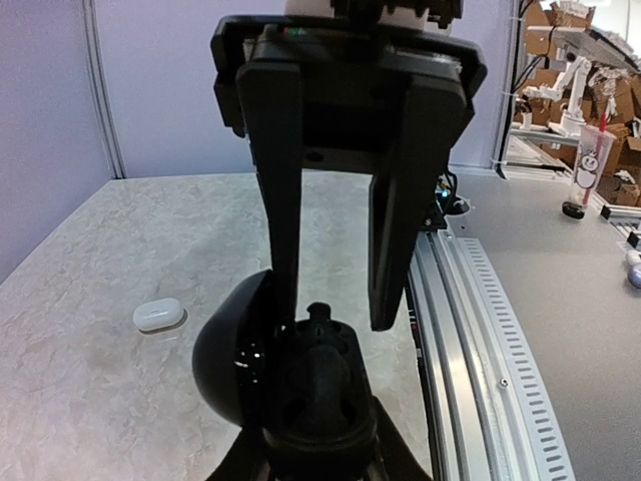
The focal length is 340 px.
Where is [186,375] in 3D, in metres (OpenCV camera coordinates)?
(-0.141, 0.150, 0.329)

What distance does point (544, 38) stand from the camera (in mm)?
634

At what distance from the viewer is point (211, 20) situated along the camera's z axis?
2.110 feet

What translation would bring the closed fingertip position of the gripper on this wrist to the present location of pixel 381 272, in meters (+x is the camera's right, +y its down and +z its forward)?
(0.019, -0.041, 0.011)

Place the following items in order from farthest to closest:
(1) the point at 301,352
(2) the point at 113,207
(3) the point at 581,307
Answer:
(2) the point at 113,207, (3) the point at 581,307, (1) the point at 301,352

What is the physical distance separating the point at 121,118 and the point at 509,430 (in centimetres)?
102.1

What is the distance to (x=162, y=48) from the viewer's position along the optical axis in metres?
0.680

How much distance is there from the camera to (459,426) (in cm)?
27.2

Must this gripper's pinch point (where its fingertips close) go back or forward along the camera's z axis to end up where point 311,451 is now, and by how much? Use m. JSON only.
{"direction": "back", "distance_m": 0.039}

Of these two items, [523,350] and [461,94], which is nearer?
[461,94]

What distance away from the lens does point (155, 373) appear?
32.9 cm

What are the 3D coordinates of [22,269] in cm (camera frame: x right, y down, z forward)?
(-56.4, 6.3, 48.2)

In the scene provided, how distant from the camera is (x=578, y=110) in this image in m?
1.006

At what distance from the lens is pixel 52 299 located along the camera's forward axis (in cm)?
41.9

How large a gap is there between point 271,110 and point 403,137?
3.8cm

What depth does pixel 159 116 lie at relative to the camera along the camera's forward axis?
777mm

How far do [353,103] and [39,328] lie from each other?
0.518 metres

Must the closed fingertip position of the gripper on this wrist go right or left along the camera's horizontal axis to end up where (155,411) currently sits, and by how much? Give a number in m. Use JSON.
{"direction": "left", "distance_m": 0.165}

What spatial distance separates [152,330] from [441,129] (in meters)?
0.405

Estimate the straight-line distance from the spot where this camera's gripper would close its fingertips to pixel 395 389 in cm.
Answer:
25.5

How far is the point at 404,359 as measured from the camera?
1.132 ft

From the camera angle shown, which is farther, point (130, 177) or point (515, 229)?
point (130, 177)

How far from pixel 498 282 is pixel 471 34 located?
0.554 meters

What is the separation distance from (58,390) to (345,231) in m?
0.476

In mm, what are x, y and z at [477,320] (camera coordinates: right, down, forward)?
(197, 104, 383)

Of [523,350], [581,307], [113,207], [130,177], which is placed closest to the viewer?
[523,350]

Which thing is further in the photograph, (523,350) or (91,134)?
(91,134)
